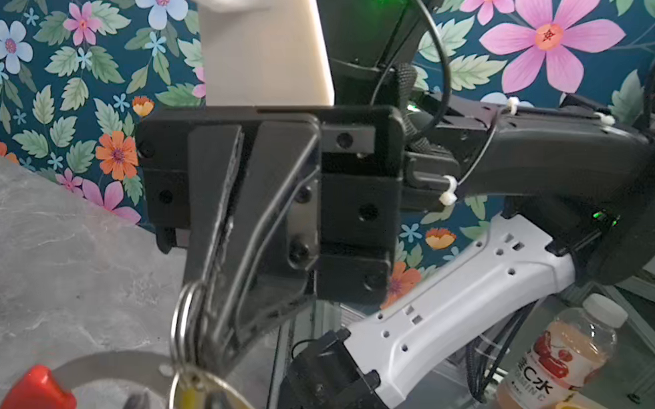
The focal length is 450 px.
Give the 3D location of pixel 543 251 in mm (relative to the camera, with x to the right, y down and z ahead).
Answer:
(165, 33, 453)

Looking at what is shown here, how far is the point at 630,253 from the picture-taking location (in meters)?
0.441

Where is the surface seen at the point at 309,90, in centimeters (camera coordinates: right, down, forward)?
(-0.8, -4.0, 17.2)

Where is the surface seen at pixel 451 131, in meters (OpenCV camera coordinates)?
(0.065, -0.040, 0.292)

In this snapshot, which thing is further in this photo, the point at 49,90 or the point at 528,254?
the point at 49,90

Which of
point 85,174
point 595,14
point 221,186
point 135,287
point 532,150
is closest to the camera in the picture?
point 221,186

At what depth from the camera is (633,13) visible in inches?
25.28

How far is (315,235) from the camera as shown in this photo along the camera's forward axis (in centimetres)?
16.9

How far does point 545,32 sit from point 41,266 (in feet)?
2.300

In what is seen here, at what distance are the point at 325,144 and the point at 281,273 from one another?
4.9cm

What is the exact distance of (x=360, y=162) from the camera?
7.23 inches

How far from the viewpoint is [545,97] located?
680 millimetres

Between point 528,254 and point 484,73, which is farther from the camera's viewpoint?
point 484,73

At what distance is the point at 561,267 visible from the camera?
1.469 feet

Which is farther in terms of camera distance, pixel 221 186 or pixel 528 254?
pixel 528 254

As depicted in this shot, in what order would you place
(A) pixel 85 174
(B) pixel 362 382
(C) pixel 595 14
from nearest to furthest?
1. (B) pixel 362 382
2. (C) pixel 595 14
3. (A) pixel 85 174

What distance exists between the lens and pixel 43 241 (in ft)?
1.851

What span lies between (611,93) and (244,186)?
0.656 metres

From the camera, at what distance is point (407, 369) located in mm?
449

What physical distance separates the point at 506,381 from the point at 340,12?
0.680 m

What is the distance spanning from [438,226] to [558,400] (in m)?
0.248

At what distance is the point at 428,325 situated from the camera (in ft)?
1.495

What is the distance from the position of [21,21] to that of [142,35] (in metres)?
0.227
